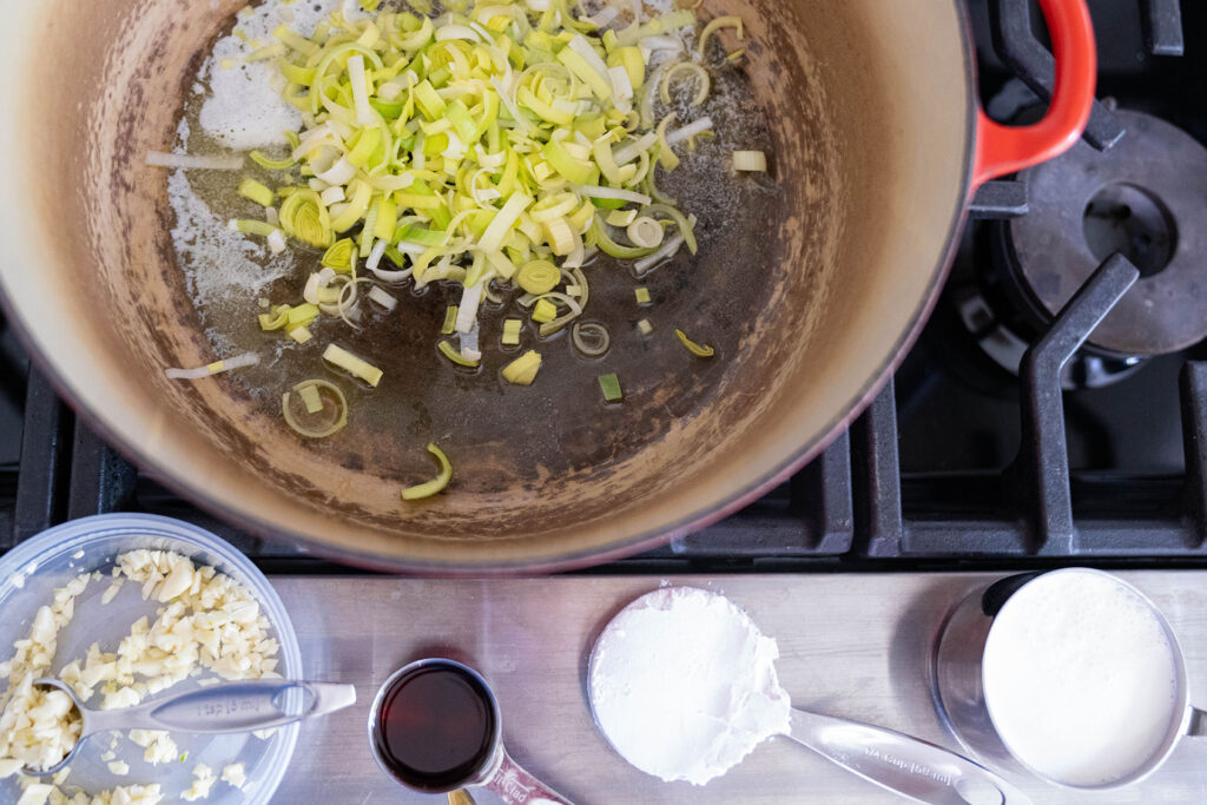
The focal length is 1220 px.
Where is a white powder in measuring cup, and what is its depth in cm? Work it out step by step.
Pixel: (686, 686)
Edge pixels: (606, 627), (765, 739)
Size in pixels = √((765 - 606)² + (739 - 627)²) = 194 px
Physical size ≈ 7.0 cm
Depth = focal length · physical size / size in pixels = 1220 · 7.0 / 194 = 44.0 cm
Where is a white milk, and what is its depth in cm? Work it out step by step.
Pixel: (1079, 677)
Edge pixels: (1050, 573), (1108, 782)
Size in pixels = √((1108 - 1050)² + (782 - 573)²) = 217 px
Physical size ≈ 7.7 cm
Depth = focal length · physical size / size in pixels = 1220 · 7.7 / 217 = 43.3 cm
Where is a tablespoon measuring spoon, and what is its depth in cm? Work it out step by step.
Pixel: (210, 708)
Edge pixels: (21, 769), (355, 694)
Size in pixels = √((355 - 21)² + (769 - 694)²) = 342 px
Physical size ≈ 11.6 cm
Depth = focal length · physical size / size in pixels = 1220 · 11.6 / 342 = 41.4 cm
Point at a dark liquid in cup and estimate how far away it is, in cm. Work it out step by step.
Pixel: (436, 727)
Edge pixels: (419, 790), (452, 667)
Size in pixels = √((452 - 419)² + (790 - 667)²) = 127 px
Physical size ≈ 4.5 cm
Depth = focal length · physical size / size in pixels = 1220 · 4.5 / 127 = 43.2 cm
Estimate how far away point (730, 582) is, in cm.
46.2
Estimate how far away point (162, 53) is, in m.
0.464
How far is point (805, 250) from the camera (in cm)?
46.4
